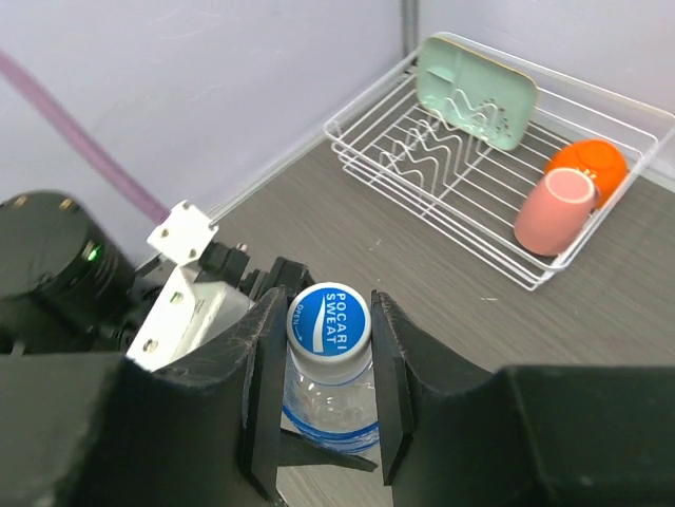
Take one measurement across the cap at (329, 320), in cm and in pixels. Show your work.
Actual size ≈ 3.5 cm
Endpoints: (329, 282), (329, 383)
Size in the image = 383 - 282 = 101 px
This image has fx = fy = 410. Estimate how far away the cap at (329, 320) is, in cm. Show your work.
Depth = focal length × actual size / size in the image = 410 × 3.5 / 101 = 14.2 cm
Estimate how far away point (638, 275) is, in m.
0.561
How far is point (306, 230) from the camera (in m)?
0.692
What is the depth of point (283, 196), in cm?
73.8
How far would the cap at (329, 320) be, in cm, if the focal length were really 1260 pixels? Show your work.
Depth = focal length × actual size / size in the image = 1260 × 3.5 / 101 = 43.7 cm
